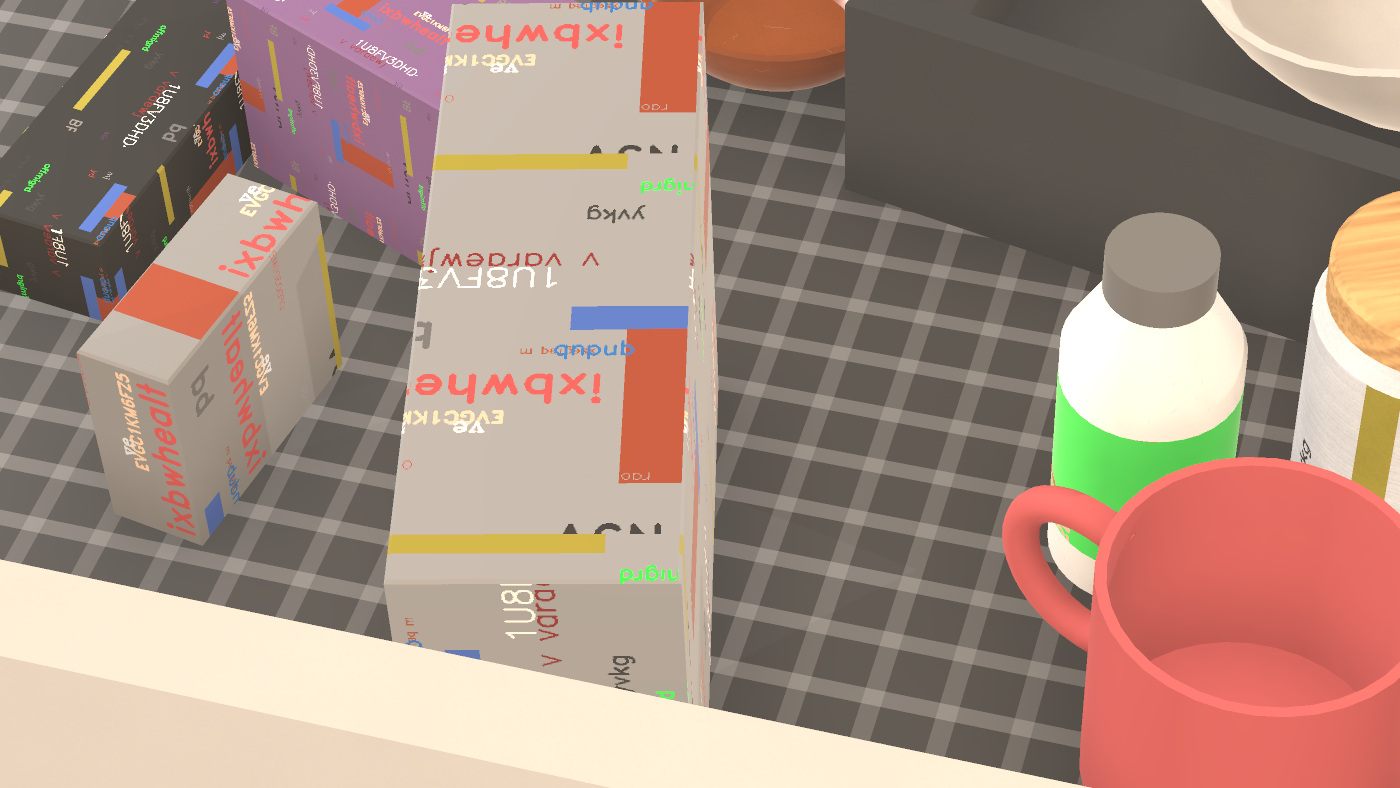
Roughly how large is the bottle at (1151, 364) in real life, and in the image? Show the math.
Real span: about 7.5 cm
Endpoints: (1142, 488), (1164, 213)
Span in the image = sqrt((1164 - 1142)^2 + (488 - 213)^2) = 276 px
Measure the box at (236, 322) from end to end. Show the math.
Real span: about 9.8 cm
Endpoints: (109, 489), (318, 216)
Span in the image = sqrt((318 - 109)^2 + (489 - 216)^2) = 344 px
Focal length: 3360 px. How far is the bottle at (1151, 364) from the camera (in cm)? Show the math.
Distance = focal length * real span / span in the image = 3360 * 7.5 / 276 = 91.3 cm
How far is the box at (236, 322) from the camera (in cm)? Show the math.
Distance = focal length * real span / span in the image = 3360 * 9.8 / 344 = 95.7 cm
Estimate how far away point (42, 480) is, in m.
0.98
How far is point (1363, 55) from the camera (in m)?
1.07
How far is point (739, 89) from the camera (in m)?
1.09
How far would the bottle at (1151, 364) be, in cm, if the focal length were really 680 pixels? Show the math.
Distance = focal length * real span / span in the image = 680 * 7.5 / 276 = 18.5 cm
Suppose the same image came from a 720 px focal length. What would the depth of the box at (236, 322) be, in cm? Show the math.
Distance = focal length * real span / span in the image = 720 * 9.8 / 344 = 20.5 cm
